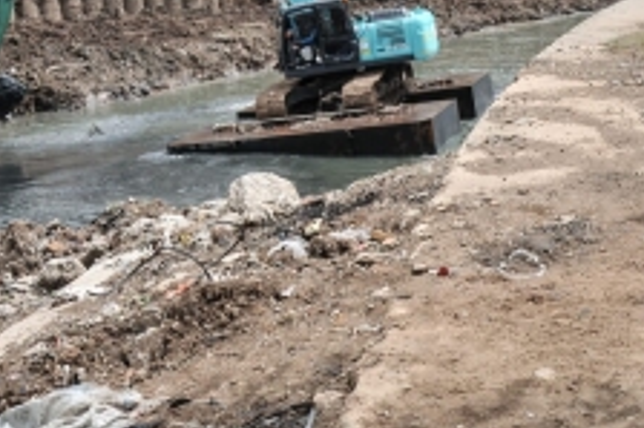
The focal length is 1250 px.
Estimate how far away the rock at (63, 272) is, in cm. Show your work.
Edges: (36, 286), (79, 258)
Real span ≈ 35.9 cm
Span in the image = √((79 − 36)² + (286 − 258)²) = 51 px
Distance from the camera = focal length × real span ÷ span in the image = 1250 × 35.9 ÷ 51 = 879.9 cm
